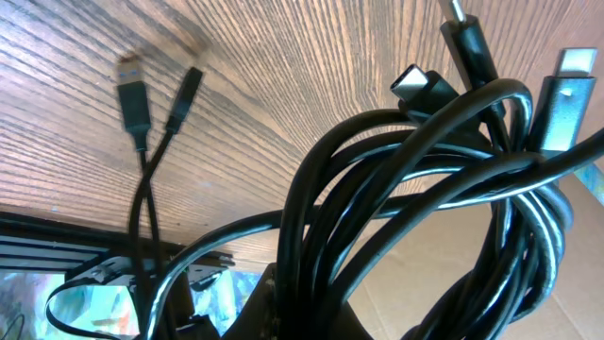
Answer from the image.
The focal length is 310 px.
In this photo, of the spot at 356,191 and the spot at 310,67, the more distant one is the spot at 310,67.
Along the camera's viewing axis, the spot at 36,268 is 27 centimeters out.
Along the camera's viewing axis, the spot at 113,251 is 30 centimeters out.
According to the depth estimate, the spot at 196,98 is 20 centimeters from the camera.
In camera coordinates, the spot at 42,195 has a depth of 23 centimeters.
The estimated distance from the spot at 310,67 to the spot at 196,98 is 8 centimeters.
